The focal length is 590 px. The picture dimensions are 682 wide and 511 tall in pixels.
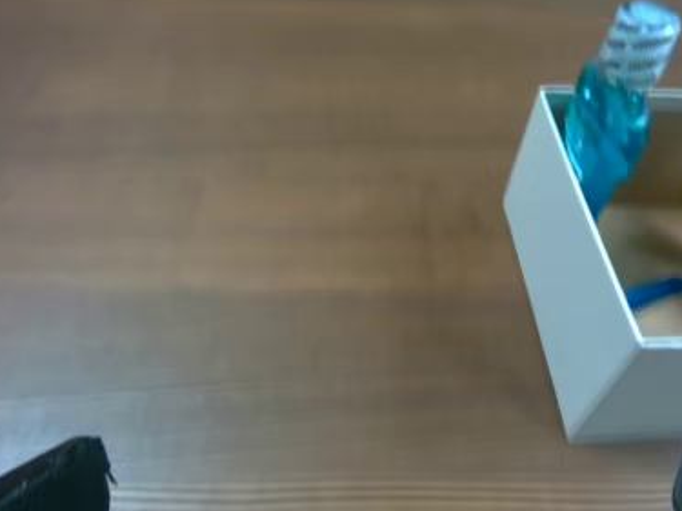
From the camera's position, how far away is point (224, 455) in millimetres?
309

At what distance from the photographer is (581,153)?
30.7 centimetres

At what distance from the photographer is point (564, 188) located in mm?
308

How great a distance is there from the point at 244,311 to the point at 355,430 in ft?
0.332

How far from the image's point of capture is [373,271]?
387 millimetres

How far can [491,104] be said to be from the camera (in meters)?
0.509

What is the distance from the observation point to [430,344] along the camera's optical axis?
1.156 feet

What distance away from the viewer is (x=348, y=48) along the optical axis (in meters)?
0.557

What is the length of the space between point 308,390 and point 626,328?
172mm

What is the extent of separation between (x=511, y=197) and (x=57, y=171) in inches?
12.81

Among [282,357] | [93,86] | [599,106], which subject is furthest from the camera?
[93,86]

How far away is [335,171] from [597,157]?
20.4cm

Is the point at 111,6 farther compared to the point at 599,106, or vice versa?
the point at 111,6

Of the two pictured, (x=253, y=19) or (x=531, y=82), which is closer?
(x=531, y=82)

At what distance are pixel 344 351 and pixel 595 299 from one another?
146 mm

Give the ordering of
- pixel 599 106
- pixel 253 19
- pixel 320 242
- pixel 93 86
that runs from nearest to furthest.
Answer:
1. pixel 599 106
2. pixel 320 242
3. pixel 93 86
4. pixel 253 19

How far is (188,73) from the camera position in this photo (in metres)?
0.525

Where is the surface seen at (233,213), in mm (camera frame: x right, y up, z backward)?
(-73, 29, -419)

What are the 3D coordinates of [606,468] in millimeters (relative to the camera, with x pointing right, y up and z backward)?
(142, -114, -303)

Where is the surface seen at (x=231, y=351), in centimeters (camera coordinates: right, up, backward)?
(-6.2, -5.6, -34.8)

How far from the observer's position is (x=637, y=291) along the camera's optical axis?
370 mm

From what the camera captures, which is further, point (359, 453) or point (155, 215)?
point (155, 215)

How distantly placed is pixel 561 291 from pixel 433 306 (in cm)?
8.3
